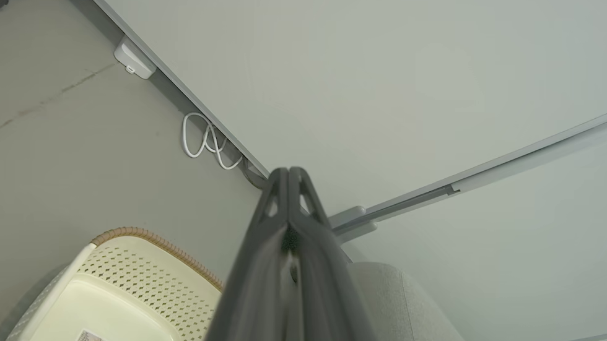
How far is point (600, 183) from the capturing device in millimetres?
787

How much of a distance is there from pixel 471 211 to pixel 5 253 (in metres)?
1.036

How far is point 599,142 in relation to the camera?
27.97 inches

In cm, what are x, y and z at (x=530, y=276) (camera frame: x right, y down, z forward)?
(80.2, 37.5, 106.5)

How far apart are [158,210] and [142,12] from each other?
0.422 metres

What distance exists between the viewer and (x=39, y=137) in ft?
1.539

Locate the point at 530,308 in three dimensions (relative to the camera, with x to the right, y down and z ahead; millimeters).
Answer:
(903, 550, 1198)

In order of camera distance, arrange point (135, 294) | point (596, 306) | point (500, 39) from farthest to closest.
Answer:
point (596, 306) > point (500, 39) > point (135, 294)

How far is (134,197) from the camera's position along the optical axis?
0.574 meters

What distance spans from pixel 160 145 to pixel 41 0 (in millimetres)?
373

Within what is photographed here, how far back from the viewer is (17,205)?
16.24 inches

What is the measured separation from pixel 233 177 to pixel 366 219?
442 millimetres

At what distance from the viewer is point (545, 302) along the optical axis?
1159 millimetres

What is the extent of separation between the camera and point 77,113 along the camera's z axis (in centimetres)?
54.0

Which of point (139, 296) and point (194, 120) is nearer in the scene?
point (139, 296)

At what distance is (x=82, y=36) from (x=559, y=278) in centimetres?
159.4

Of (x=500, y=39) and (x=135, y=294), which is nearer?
(x=135, y=294)

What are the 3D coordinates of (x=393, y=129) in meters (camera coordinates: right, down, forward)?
(0.224, -0.101, 0.747)

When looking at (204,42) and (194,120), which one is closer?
(204,42)

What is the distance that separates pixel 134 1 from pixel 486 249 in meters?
1.210

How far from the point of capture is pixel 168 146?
0.696m

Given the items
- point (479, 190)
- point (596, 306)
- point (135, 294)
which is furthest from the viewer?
point (596, 306)

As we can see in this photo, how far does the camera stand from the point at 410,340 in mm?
547
